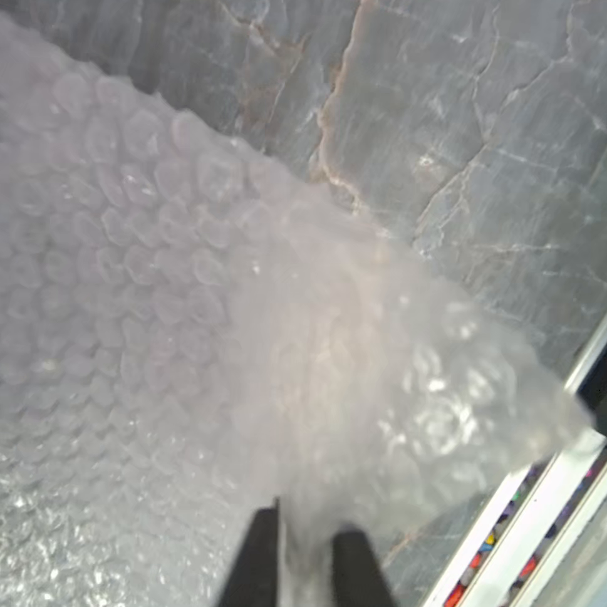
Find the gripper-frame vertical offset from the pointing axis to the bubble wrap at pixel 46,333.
You'd move 0.023 metres up.
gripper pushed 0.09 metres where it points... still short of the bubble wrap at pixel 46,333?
no
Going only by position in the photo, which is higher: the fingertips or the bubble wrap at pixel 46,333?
In the photo, the bubble wrap at pixel 46,333 appears higher than the fingertips.
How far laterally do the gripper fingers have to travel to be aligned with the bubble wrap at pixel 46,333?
I'd say 0.071 metres to the left.
